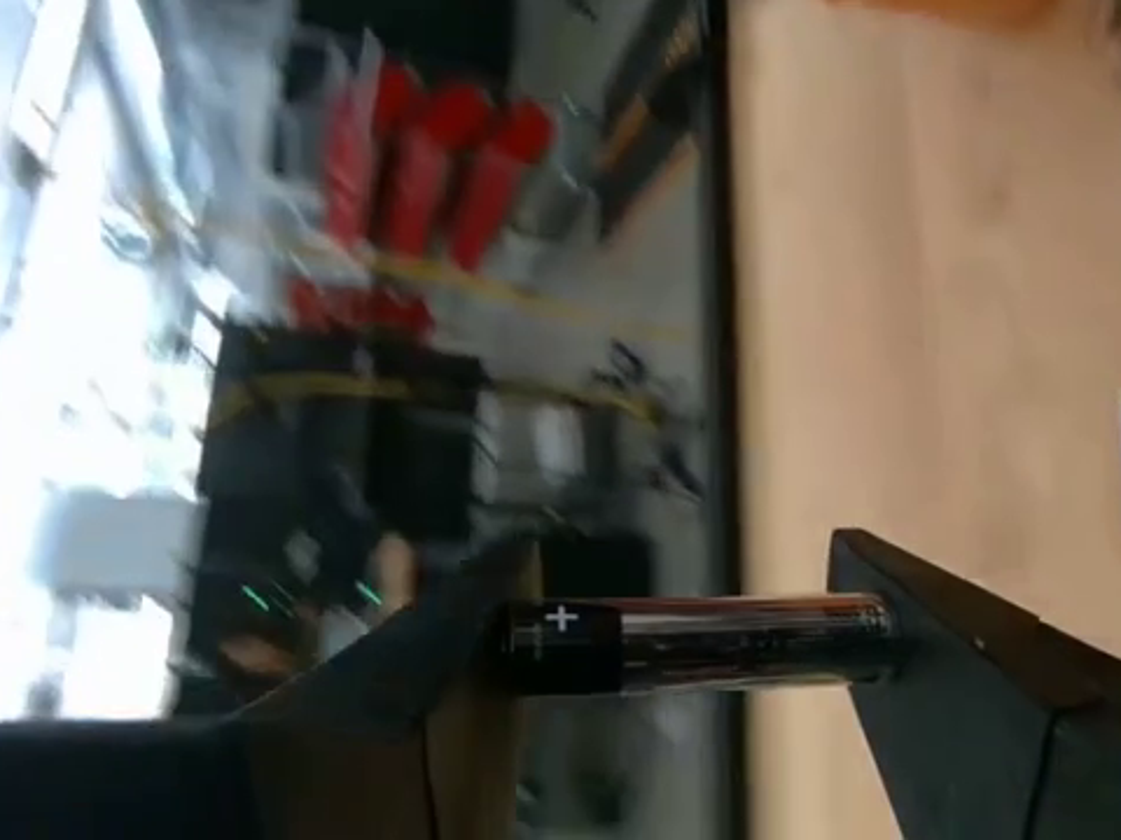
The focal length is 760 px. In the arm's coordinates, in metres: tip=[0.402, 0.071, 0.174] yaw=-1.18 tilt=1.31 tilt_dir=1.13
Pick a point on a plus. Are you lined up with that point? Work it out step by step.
Plus: at (559, 617)
Spot straight below the gripper: right of the picture
Error right in the picture: about 0.016 m (as if seen from straight overhead; perspective puts the point's pixel left of the landing spot)
Error up in the picture: about -0.013 m
Picture right, in the arm's axes = (cos(yaw), sin(yaw)) = (cos(-1.18), sin(-1.18)) = (0.381, -0.925)
Picture up, in the arm's axes = (-sin(yaw), cos(yaw)) = (0.925, 0.381)
Move = error right * picture right + error up * picture up = 0.016 * (0.381, -0.925) + (-0.013) * (0.925, 0.381) = (-0.006, -0.020) m
Goal = tip + move = (0.402, 0.071) + (-0.006, -0.020) = (0.396, 0.051) m
Distance to move = sqrt((-0.006)^2 + (-0.020)^2) = 0.021 m
Lined up (within 0.02 m)? 0.021 >= 0.02, so no
